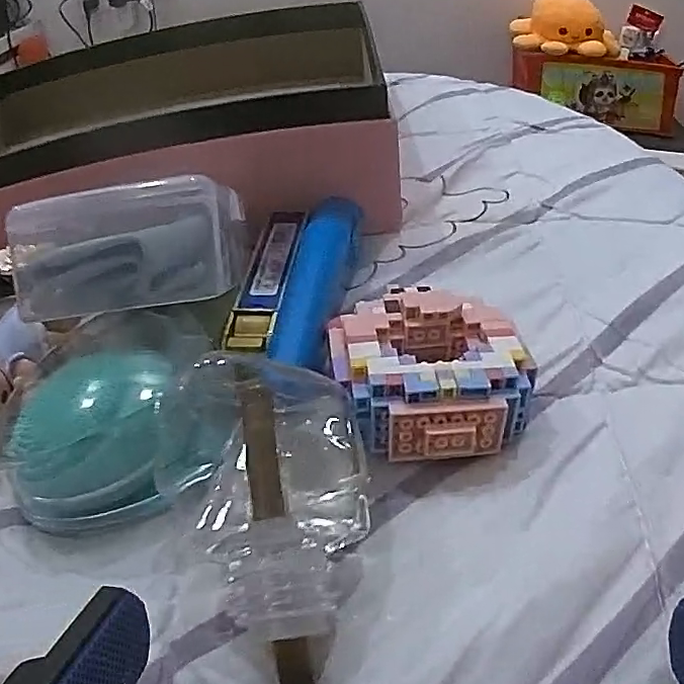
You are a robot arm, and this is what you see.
How far from the camera would you say the blue tube at (324, 262) is? Give it in centimetres. Reply in plain English.
Answer:
The depth is 18.7 cm.
Would the pastel brick model at (436, 371) go between two walls 7 cm apart? True or false?
Answer:
true
Work out which of the pastel brick model at (436, 371) and the orange plush at (566, 20) is closer to the camera. Reply in plain English.
Answer:
The nearer one is the pastel brick model.
Based on this photo, what's the distance between the pastel brick model at (436, 371) and the orange plush at (566, 20)? Give it in centimetres. Reply in plain English.
Answer:
They're about 112.6 cm apart.
